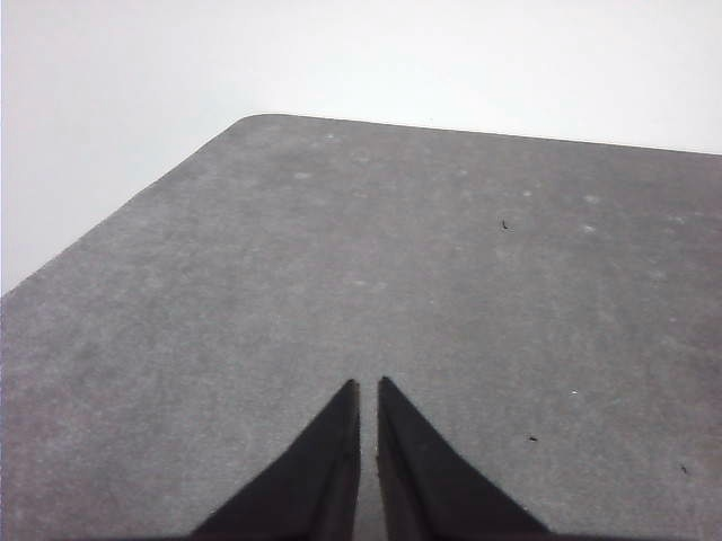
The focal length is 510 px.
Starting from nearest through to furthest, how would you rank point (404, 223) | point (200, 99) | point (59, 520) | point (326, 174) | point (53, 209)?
1. point (59, 520)
2. point (404, 223)
3. point (326, 174)
4. point (200, 99)
5. point (53, 209)

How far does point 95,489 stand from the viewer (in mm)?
228

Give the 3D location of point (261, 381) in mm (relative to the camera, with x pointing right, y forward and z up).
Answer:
(-61, 289, -62)

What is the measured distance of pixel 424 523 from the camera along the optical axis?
6.9 centimetres

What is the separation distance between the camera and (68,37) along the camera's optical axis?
69.9 centimetres

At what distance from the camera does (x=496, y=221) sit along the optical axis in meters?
0.476

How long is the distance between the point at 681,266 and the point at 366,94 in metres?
0.446

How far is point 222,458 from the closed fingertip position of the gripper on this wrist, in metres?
0.154

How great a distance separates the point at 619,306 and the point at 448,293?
0.404 feet

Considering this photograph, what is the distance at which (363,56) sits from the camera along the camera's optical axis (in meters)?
0.672

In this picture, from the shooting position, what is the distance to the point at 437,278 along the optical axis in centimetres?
39.0

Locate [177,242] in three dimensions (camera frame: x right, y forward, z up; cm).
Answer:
(-15.5, 41.4, 2.3)

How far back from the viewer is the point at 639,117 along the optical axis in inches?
26.45

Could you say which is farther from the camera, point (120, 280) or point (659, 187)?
point (659, 187)

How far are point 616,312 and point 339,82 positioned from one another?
1.589 feet

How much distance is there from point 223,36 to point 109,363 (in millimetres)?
529

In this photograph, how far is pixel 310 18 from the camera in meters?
0.657

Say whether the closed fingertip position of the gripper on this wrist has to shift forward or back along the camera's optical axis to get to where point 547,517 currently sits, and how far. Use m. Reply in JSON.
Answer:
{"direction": "forward", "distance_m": 0.105}

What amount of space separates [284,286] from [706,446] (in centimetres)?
27.0

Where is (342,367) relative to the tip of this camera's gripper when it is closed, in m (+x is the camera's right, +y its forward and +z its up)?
(-0.017, 0.178, -0.028)

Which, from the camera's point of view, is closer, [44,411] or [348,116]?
[44,411]

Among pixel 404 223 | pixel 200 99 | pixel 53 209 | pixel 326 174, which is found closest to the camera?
pixel 404 223

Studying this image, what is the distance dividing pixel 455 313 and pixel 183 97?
1.845 feet

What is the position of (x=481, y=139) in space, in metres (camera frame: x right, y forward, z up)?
(0.148, 0.683, 0.176)

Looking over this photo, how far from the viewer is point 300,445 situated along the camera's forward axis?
0.090 meters

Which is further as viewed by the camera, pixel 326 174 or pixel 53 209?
pixel 53 209

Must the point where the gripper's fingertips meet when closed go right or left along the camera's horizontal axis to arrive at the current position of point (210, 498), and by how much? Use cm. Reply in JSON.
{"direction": "left", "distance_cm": 7.1}
